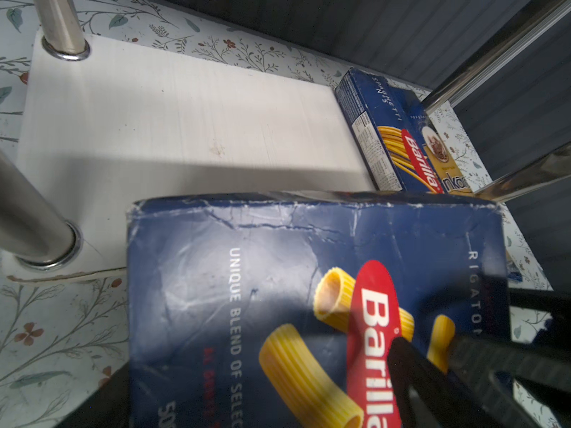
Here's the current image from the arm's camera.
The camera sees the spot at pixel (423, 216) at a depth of 127 mm.
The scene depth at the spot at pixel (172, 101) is 212 mm.
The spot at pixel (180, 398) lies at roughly 76 mm from the camera.
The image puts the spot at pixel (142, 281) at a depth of 73 mm.
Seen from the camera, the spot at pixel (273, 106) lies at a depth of 266 mm.
